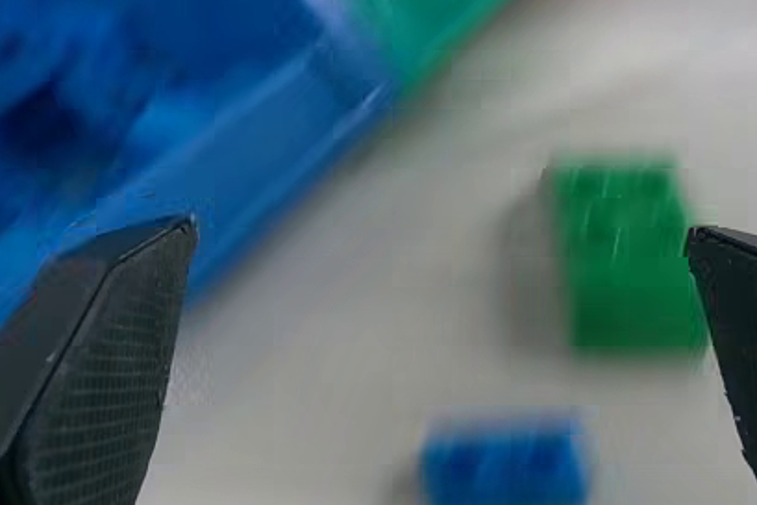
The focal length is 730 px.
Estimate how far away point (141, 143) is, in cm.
19.0
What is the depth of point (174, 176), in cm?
16.3
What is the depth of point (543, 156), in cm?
23.3
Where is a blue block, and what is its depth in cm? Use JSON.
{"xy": [506, 470], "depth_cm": 14.2}
